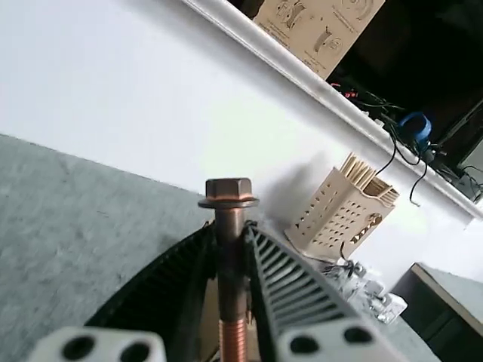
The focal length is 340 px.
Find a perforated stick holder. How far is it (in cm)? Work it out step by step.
Position in the image: (341, 214)
Opposite edges: (310, 256), (361, 190)
Apparent size = √((361 − 310)² + (256 − 190)²) = 83 px
Real size ≈ 15.6 cm
Distance from the camera = focal length × real size ÷ apparent size = 340 × 15.6 ÷ 83 = 63.9 cm
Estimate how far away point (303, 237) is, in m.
0.645
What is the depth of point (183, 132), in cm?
50.6
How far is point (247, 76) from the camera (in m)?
0.505
